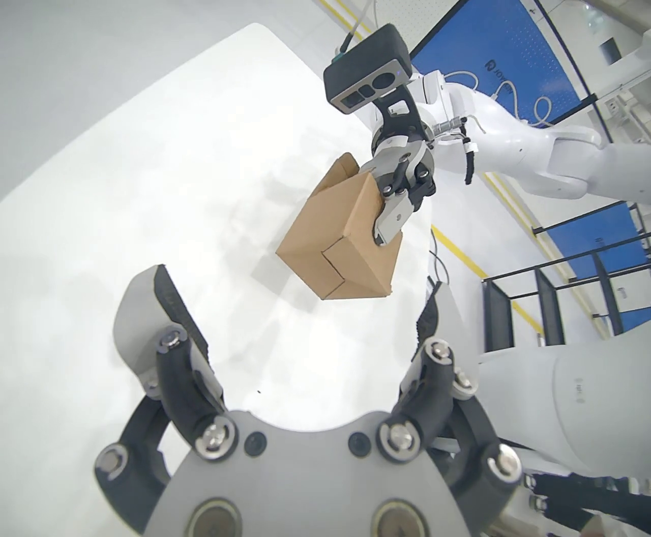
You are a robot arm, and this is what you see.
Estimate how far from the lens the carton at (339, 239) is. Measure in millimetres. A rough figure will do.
178

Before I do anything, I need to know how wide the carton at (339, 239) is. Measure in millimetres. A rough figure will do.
115

